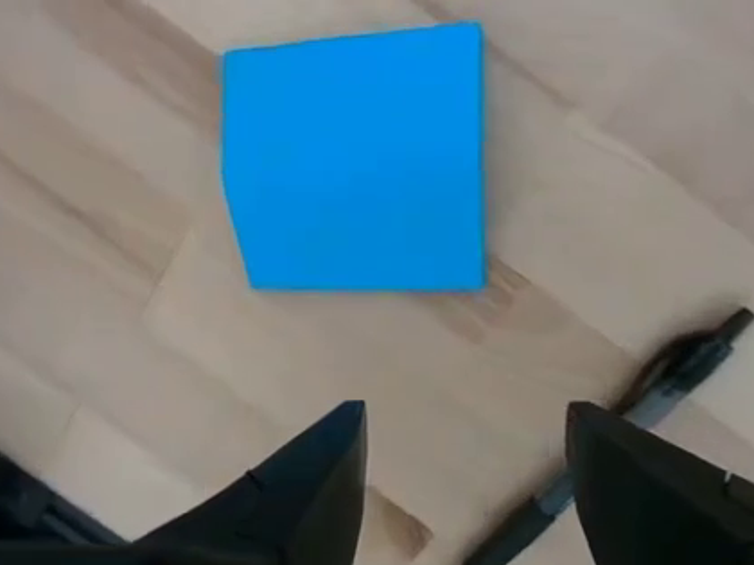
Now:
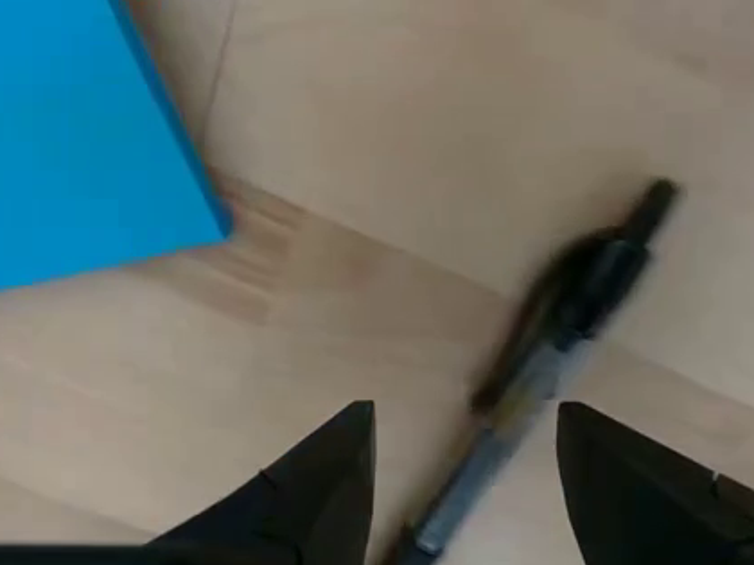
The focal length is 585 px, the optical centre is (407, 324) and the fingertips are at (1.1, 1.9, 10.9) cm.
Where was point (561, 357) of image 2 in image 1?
[662, 403]
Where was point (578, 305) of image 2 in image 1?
[677, 373]
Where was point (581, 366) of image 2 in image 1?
[671, 411]
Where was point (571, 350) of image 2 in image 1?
[669, 399]
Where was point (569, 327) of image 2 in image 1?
[670, 385]
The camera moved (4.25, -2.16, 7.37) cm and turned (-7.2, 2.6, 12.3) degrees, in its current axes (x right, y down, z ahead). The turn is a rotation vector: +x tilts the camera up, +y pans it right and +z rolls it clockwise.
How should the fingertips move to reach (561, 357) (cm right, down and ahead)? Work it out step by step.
Same point in image 1: (662, 403)
Lens distortion: small
Corrected for the turn = (662, 403) rotated by (7.2, -2.6, -12.3) degrees = (633, 277)
Disparity in y = 277 − 357 = -80 px
Pixels from centre = 277 − 324 = -47 px
Depth = (focal length × move down − pixels from centre × move ahead) ÷ disparity = (585 × (-2.16) − (-47) × 7.37) ÷ (-80) = (-1263.6 − (-346.39)) ÷ (-80) = -917.21 ÷ (-80) = 11.5 cm
Right of the camera = (x − centre x) × depth ÷ focal length = (561 − 407) × 11.5 ÷ 585 = 3.0 cm
Down from the camera = (y − centre y) × depth ÷ focal length = (357 − 324) × 11.5 ÷ 585 = 0.6 cm
From the fingertips = (right, down, depth) − fingertips = (3.0, 0.6, 11.5) − (1.1, 1.9, 10.9) = (1.9, -1.3, 0.6) cm
Is that point where the fingertips would close? maybe
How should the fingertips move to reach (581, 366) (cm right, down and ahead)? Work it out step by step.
Same point in image 1: (671, 411)
Lens distortion: small
Corrected for the turn = (671, 411) rotated by (7.2, -2.6, -12.3) degrees = (643, 283)
Disparity in y = 283 − 366 = -83 px
Pixels from centre = 283 − 324 = -41 px
Depth = (focal length × move down − pixels from centre × move ahead) ÷ disparity = (585 × (-2.16) − (-41) × 7.37) ÷ (-83) = (-1263.6 − (-302.17)) ÷ (-83) = -961.43 ÷ (-83) = 11.6 cm
Right of the camera = (x − centre x) × depth ÷ focal length = (581 − 407) × 11.6 ÷ 585 = 3.5 cm
Down from the camera = (y − centre y) × depth ÷ focal length = (366 − 324) × 11.6 ÷ 585 = 0.8 cm
From the fingertips = (right, down, depth) − fingertips = (3.5, 0.8, 11.6) − (1.1, 1.9, 10.9) = (2.4, -1.1, 0.7) cm
Is that point where the fingertips would close? maybe
